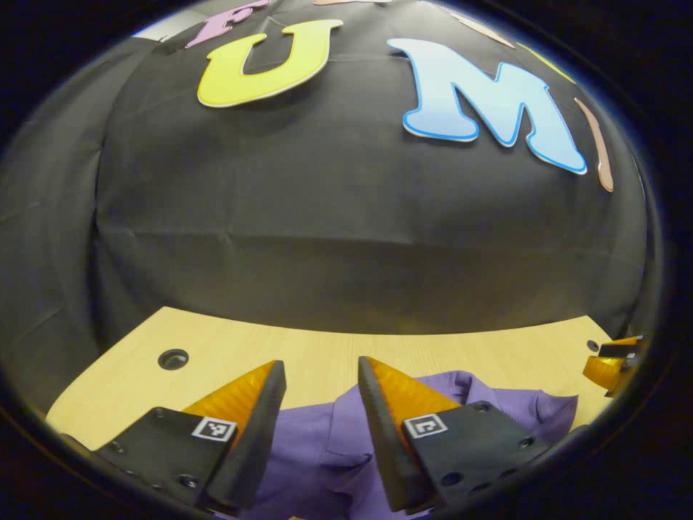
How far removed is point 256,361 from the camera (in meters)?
0.298

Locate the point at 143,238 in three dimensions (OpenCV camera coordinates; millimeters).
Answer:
(-480, -63, 390)

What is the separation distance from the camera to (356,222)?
13.70 inches

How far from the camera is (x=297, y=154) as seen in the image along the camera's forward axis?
12.87 inches

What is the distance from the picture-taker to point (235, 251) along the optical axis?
38.7 cm

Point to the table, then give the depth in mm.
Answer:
(219, 354), 301 mm

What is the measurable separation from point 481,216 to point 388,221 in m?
0.164

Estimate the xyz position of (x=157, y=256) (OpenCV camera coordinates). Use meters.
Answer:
(-0.431, -0.011, 0.401)

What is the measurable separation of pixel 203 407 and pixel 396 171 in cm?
37.5

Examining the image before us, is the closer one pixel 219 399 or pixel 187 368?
pixel 219 399

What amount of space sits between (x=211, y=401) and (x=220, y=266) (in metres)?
0.370

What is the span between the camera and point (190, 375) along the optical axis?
0.243 meters

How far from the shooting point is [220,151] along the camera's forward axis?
0.334 metres

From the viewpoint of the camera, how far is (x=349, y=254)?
1.192ft

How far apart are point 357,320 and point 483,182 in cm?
35.0

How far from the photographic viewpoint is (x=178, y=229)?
0.380m

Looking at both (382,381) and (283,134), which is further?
(283,134)
